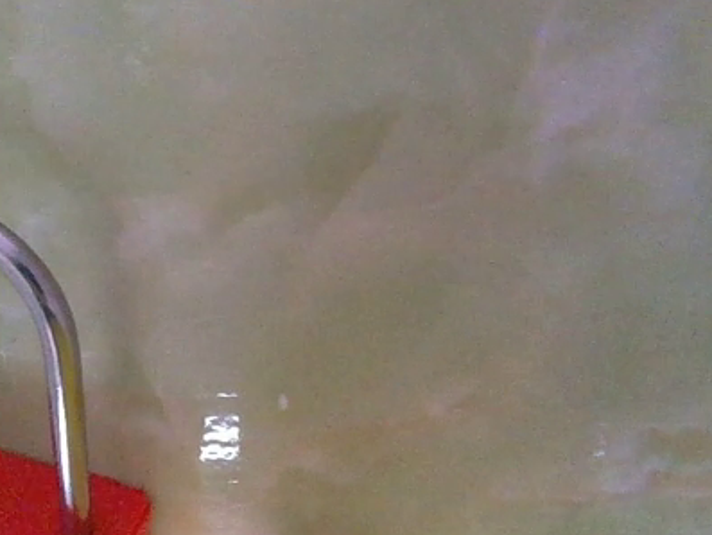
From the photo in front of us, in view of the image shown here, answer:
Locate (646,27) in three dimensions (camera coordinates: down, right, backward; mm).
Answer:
(-20, 24, -61)

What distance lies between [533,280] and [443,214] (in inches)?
0.44

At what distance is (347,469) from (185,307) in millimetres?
28

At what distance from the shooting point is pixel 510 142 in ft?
0.22

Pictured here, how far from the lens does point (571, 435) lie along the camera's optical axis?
0.08 metres

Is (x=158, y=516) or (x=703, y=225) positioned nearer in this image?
(x=703, y=225)

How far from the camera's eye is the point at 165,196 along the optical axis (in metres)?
0.07

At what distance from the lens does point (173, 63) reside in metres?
0.07

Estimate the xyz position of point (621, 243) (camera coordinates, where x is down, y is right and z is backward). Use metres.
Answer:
(-0.002, 0.025, -0.069)

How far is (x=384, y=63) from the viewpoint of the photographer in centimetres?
6.6

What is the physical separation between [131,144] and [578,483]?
62 millimetres

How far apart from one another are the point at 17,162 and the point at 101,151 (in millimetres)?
11

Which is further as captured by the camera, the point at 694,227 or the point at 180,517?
the point at 180,517

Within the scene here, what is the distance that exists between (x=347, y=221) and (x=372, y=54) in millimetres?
16

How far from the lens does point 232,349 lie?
0.268 feet

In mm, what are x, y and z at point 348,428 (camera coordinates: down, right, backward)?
(19, -1, -83)

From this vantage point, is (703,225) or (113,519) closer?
(703,225)

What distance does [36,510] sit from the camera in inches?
3.41

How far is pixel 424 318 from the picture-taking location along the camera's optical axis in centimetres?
7.6

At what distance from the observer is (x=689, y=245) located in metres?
0.07
